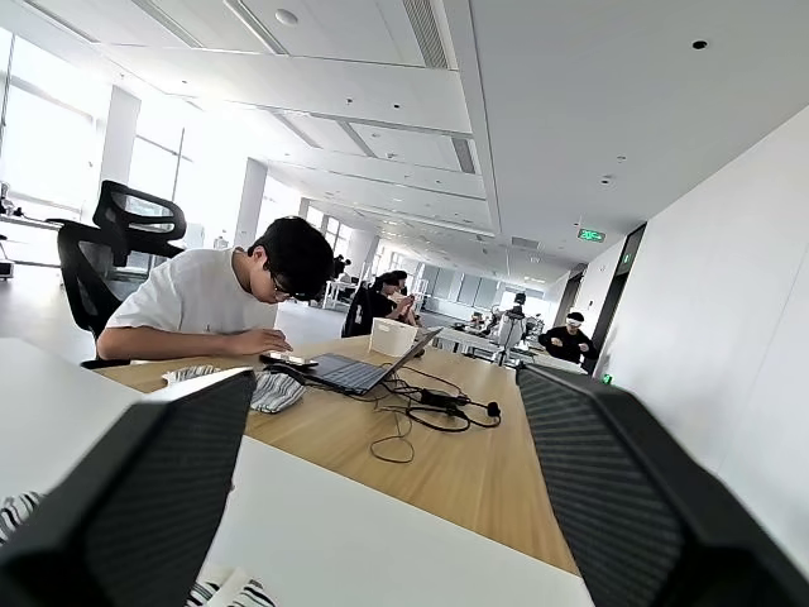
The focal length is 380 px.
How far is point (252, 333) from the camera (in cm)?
90.5
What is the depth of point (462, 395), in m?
0.972
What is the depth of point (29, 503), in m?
0.353
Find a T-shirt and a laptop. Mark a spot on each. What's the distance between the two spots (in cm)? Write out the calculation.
T-shirt: at (192, 294), depth ≈ 88.0 cm
Laptop: at (338, 372), depth ≈ 91.8 cm
Difference across the image ≈ 37.4 cm
Depth difference = 91.8 - 88.0 = 3.8 cm
Total distance = √(difference across the image² + depth difference²) = √(37.4² + 3.8²) = 37.6 cm
